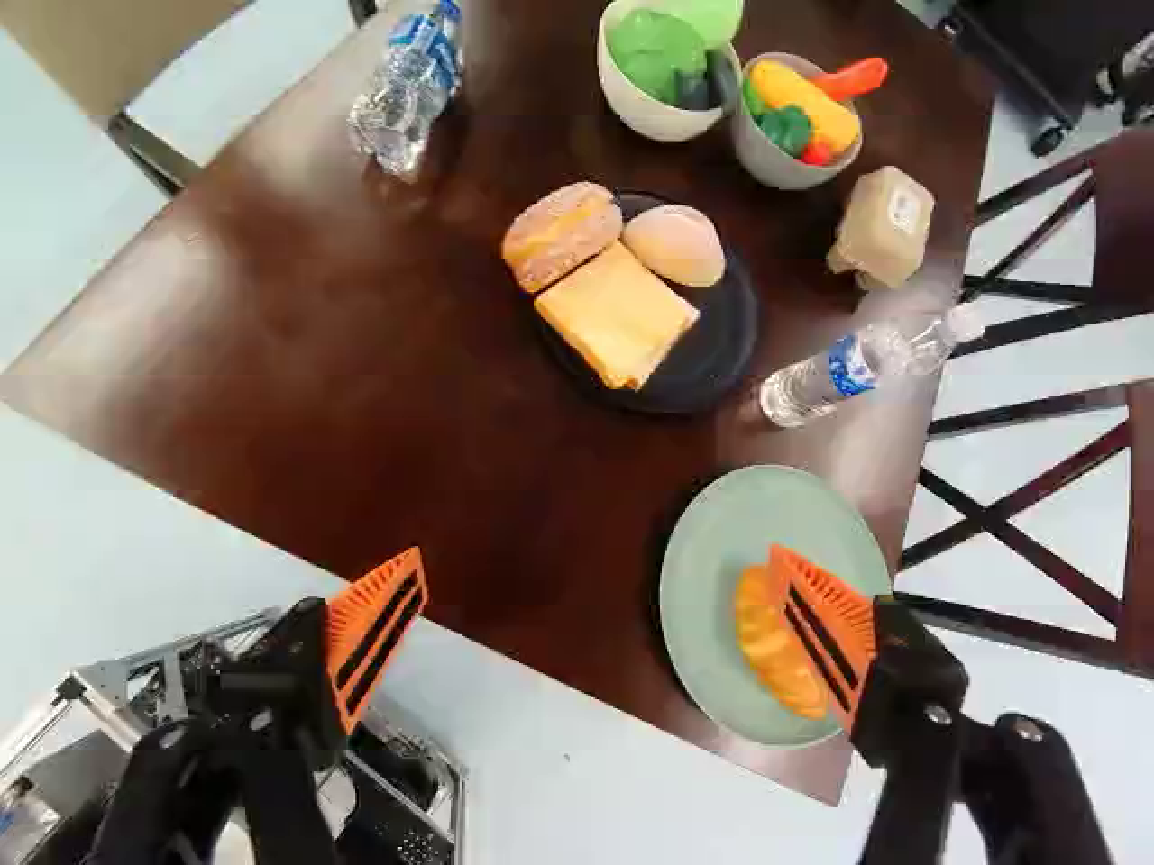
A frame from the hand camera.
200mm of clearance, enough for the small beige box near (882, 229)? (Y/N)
Y
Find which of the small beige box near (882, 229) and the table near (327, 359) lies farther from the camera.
the small beige box
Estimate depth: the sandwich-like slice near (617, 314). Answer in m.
roughly 0.404m
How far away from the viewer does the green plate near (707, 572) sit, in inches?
roughly 16.1in
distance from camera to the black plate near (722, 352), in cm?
roughly 46.3cm
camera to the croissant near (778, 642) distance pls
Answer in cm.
roughly 37.9cm
